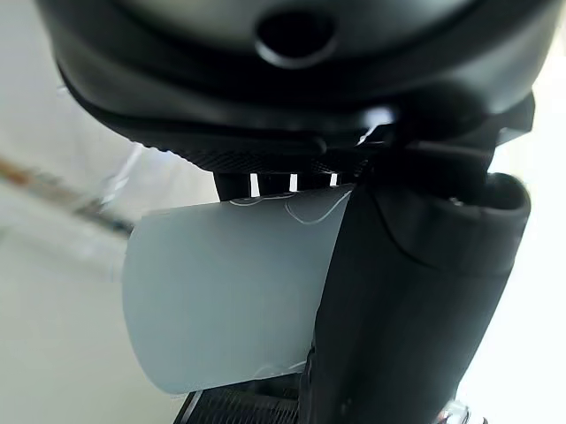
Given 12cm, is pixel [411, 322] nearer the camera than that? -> yes
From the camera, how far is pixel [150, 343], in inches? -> 3.6in
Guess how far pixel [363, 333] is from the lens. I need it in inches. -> 2.9in
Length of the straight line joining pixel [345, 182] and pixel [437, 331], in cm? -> 5.7cm
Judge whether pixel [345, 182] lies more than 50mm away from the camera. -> yes
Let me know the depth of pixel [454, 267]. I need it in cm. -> 6.1cm
